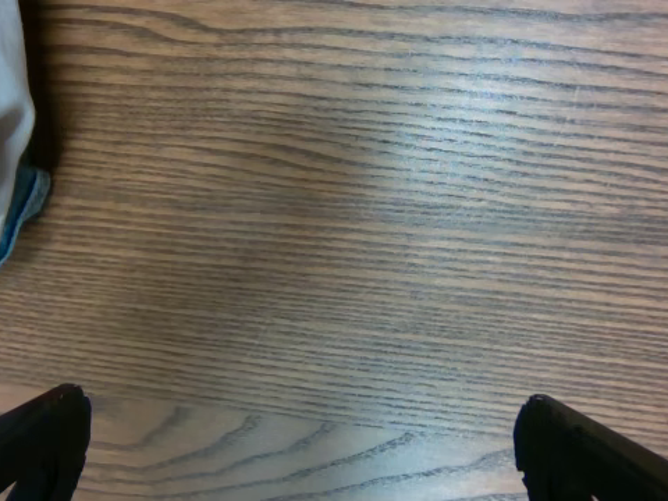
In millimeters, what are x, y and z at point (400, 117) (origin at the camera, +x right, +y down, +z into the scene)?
(24, -48, 164)

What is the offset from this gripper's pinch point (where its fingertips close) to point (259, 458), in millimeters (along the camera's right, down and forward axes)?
(-24, 53, 91)

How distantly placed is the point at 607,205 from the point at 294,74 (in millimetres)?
121

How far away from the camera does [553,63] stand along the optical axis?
159 millimetres

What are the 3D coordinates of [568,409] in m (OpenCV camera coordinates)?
(0.043, 0.029, 0.085)

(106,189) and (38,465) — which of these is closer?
(38,465)

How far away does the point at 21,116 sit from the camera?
0.13 meters

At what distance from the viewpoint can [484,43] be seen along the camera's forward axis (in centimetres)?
15.9

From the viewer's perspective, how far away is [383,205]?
0.17 metres

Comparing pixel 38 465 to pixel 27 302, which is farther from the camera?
pixel 27 302

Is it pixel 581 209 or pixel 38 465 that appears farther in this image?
pixel 581 209

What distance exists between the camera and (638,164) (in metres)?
0.16

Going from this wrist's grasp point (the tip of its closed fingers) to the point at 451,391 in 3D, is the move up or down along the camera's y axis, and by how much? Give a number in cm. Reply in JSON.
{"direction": "down", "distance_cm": 2.1}

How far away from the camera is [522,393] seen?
0.580ft

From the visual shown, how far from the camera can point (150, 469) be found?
18.9 cm

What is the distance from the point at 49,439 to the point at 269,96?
0.421ft

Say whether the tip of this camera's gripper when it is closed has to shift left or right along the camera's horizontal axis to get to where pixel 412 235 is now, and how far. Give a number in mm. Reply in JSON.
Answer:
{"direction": "right", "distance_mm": 36}

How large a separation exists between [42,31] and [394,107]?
13.7cm

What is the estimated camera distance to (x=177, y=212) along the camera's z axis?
0.17 meters

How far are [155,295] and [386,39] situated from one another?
0.13 meters

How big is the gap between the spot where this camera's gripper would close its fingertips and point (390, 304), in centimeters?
8.5

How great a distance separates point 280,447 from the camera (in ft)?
0.61

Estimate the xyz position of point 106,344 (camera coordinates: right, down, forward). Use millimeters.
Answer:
(-94, 39, 181)

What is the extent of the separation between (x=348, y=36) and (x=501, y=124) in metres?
0.06

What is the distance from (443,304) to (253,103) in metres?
0.10
